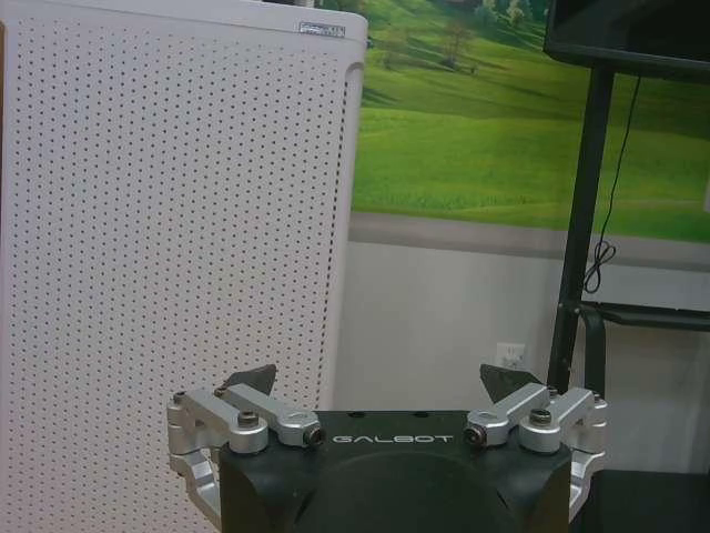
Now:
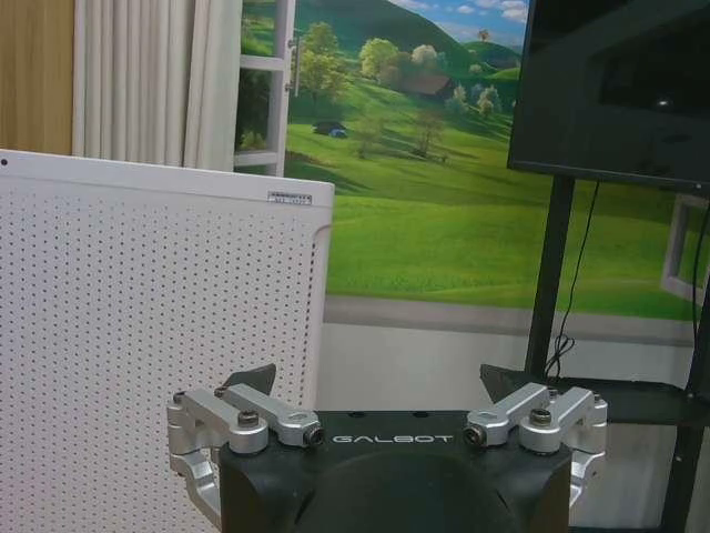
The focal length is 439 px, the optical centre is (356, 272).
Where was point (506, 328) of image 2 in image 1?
[539, 250]
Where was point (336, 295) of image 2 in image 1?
[361, 212]
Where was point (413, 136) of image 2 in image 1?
[440, 45]
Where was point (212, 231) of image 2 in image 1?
[240, 65]
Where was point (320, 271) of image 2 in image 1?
[352, 112]
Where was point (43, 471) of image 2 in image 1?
[57, 327]
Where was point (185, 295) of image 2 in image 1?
[211, 134]
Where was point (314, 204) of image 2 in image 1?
[347, 37]
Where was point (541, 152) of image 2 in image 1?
[580, 34]
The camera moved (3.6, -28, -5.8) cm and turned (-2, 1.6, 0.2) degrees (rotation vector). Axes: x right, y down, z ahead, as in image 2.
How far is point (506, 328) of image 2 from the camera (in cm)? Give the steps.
Same point in image 1: (539, 250)
Lens distortion: small
With the camera's turn undone = (539, 250) rotated by (2, -1.6, -0.2) degrees = (525, 234)
Disparity in y = 234 - 328 = -94 px
Pixels from centre = 234 - 272 = -38 px
Depth = (focal length * move down - pixels from centre * move ahead) / disparity = (439 * (-28) - (-38) * (-5.8)) / (-94) = (-12292 - 220.4) / (-94) = -12512.4 / (-94) = 133.1 cm
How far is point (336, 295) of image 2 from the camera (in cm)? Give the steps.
Same point in image 1: (361, 212)
Lens distortion: small
With the camera's turn undone = (361, 212) rotated by (2, -1.6, -0.2) degrees = (348, 196)
Disparity in y = 196 - 295 = -99 px
Pixels from centre = 196 - 272 = -76 px
Depth = (focal length * move down - pixels from centre * move ahead) / disparity = (439 * (-28) - (-76) * (-5.8)) / (-99) = (-12292 - 440.8) / (-99) = -12732.8 / (-99) = 128.6 cm
